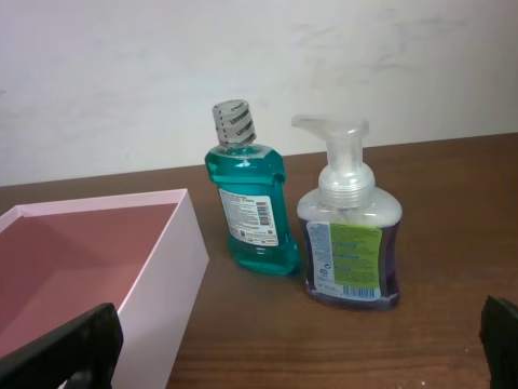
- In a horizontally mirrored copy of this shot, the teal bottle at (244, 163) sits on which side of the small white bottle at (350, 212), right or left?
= right
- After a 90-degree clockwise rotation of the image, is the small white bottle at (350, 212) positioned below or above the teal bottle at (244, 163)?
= below
